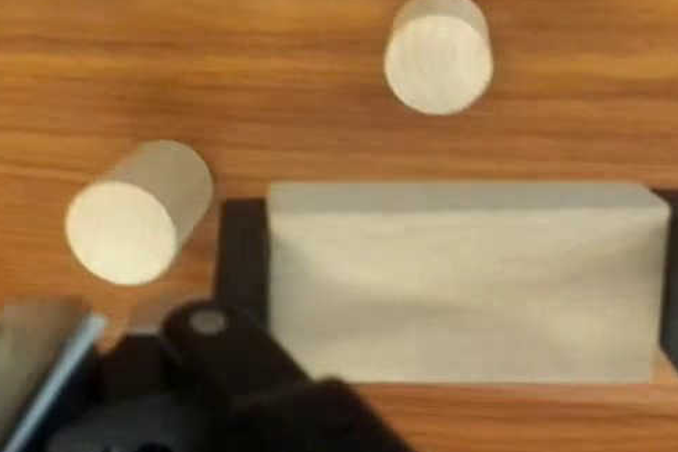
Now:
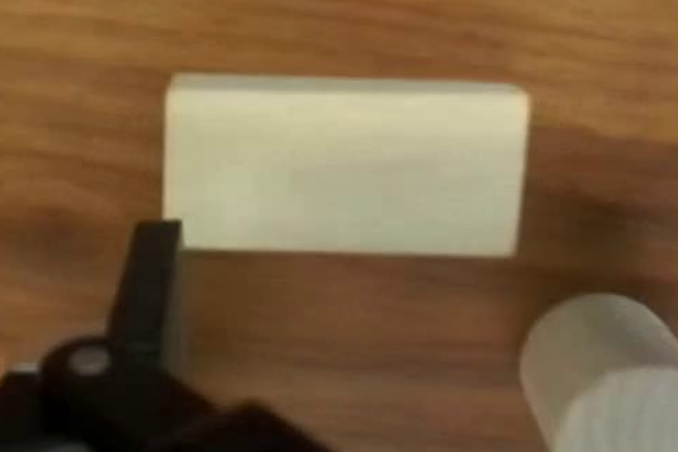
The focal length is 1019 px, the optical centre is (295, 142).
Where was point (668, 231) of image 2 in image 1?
out of view
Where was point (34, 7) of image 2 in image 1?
out of view
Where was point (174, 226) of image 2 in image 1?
on the gripper
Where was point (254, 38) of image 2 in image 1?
out of view
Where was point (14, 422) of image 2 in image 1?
on the gripper
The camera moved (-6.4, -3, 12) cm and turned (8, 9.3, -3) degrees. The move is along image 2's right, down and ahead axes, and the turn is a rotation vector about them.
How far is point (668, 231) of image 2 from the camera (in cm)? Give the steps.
In image 1: out of view, so can't triangulate
Depth ≈ 18.8 cm
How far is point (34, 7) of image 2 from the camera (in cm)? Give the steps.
In image 1: out of view, so can't triangulate
Depth ≈ 18.2 cm
